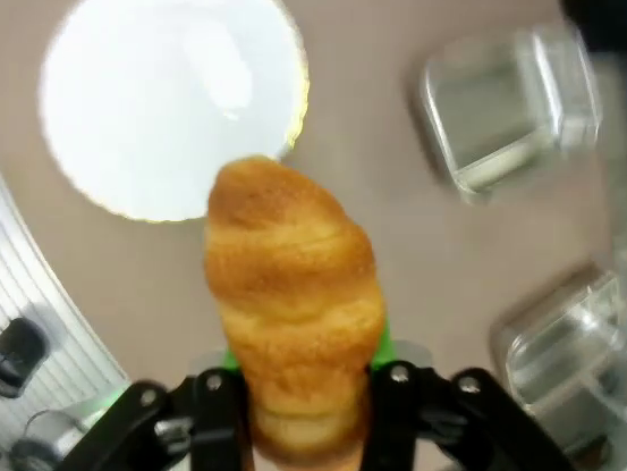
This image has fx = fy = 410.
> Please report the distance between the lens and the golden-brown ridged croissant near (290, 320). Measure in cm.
10.0
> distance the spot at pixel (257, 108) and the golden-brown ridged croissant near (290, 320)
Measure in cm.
26.0
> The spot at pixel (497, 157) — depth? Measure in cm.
37.3
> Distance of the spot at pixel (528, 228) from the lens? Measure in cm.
40.3
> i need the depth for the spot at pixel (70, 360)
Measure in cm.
52.5
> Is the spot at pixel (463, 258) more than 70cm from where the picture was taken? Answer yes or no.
No.
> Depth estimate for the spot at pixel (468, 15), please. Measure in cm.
32.9
